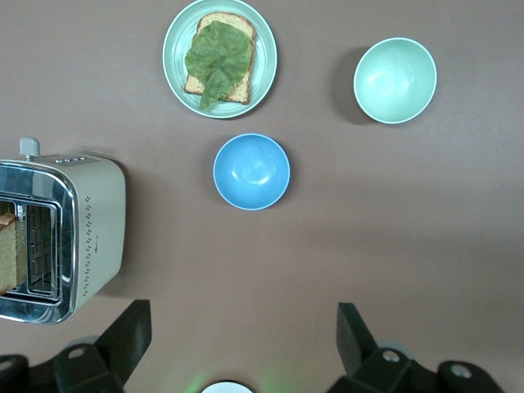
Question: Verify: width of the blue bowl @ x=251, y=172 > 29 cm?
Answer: no

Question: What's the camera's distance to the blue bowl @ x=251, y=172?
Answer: 59.9 cm

